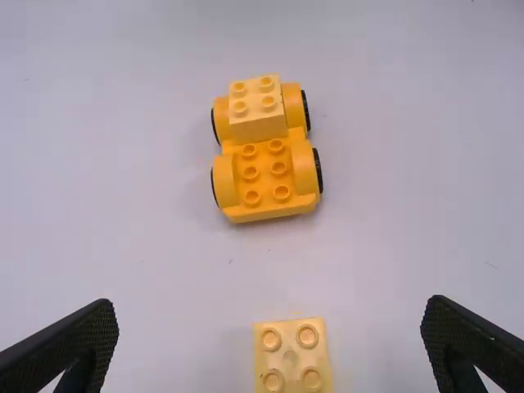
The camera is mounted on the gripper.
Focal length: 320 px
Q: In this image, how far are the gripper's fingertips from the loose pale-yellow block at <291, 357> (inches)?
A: Measured from the fingertips, the loose pale-yellow block at <291, 357> is 2.0 in away.
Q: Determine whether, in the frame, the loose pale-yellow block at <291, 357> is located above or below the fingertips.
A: The loose pale-yellow block at <291, 357> appears below the fingertips in the frame.
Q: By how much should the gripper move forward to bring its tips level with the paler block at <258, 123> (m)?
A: Along where the gripper points, the separation between its tips and the paler block at <258, 123> is 0.108 m.
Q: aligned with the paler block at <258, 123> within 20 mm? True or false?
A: false
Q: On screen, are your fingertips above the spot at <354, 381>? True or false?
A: True.
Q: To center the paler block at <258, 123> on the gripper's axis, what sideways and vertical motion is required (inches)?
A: To center the paler block at <258, 123> on the tool axis, the gripper moves 0.3 in left and 1.3 in up.
